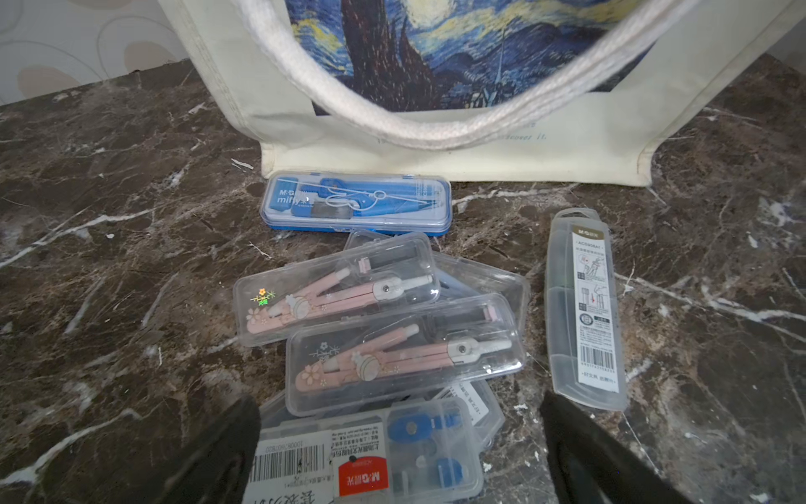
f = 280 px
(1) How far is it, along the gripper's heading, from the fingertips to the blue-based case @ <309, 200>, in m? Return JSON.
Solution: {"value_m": 0.164}
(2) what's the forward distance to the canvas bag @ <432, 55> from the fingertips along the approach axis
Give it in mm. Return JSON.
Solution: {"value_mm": 147}
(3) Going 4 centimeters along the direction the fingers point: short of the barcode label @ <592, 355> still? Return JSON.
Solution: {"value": true}
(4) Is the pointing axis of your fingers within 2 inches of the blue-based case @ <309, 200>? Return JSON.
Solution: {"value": false}
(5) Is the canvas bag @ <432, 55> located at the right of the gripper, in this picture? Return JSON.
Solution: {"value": true}
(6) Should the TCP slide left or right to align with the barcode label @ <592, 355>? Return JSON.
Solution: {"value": "right"}
